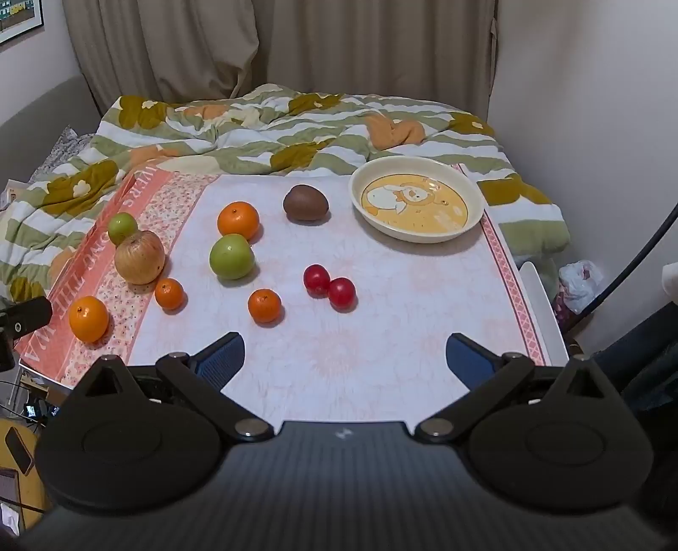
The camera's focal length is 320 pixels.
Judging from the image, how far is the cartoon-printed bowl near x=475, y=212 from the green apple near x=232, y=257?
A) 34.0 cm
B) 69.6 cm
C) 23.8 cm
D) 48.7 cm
A)
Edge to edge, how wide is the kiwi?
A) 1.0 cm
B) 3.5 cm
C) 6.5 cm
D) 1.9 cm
C)
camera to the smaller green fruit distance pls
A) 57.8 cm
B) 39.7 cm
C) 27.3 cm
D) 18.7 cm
B)
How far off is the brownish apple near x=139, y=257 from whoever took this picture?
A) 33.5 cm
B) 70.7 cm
A)
